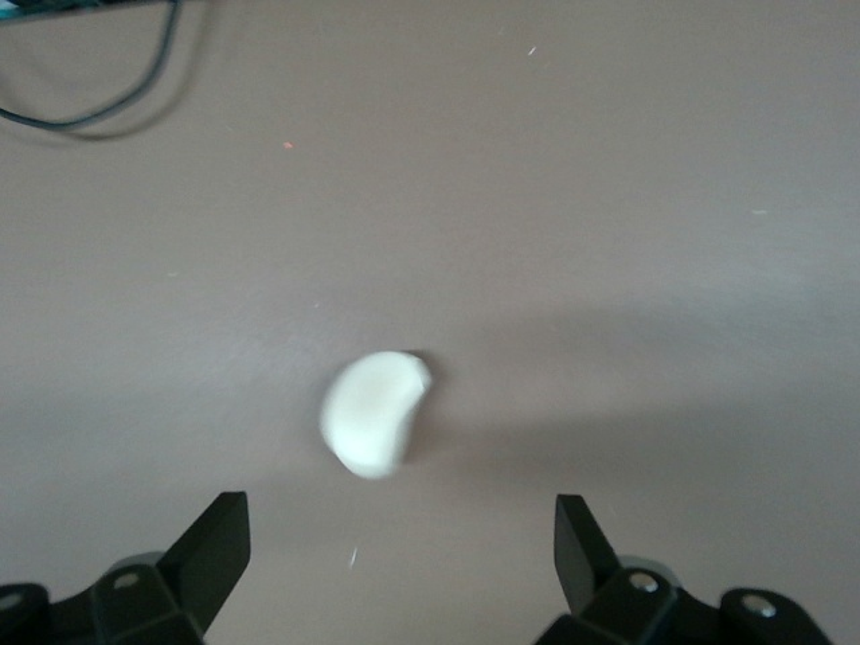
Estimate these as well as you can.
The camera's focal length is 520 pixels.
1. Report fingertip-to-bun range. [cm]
13.2 cm
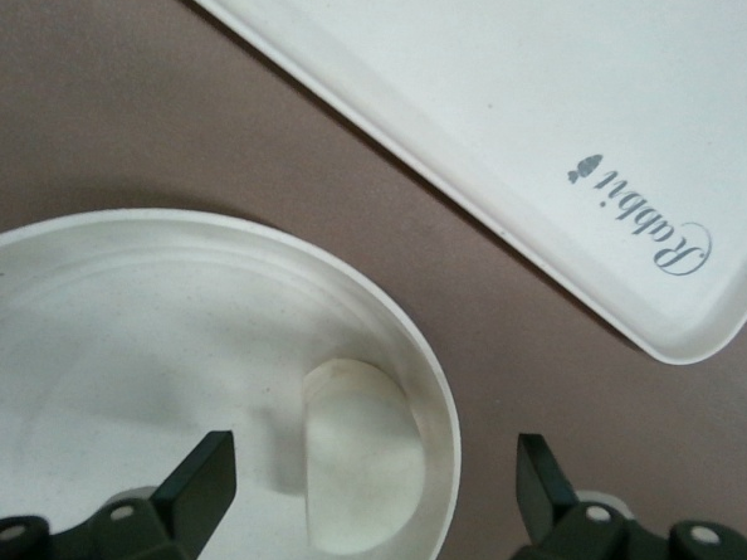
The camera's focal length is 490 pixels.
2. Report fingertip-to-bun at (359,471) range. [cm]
1.1 cm
